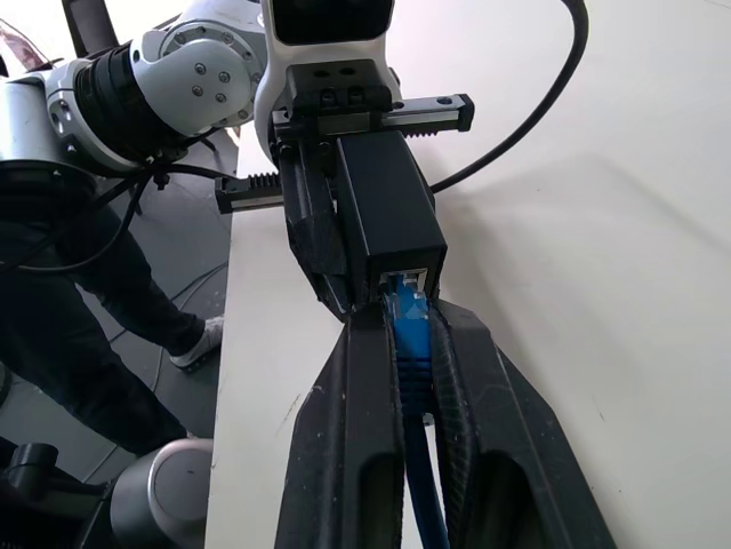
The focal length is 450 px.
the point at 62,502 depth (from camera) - 420 mm
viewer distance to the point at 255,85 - 229 mm
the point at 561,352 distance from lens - 193 mm
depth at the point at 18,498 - 394 mm
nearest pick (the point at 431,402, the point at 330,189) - the point at 431,402
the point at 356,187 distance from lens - 115 mm
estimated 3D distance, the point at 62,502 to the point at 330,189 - 461 mm
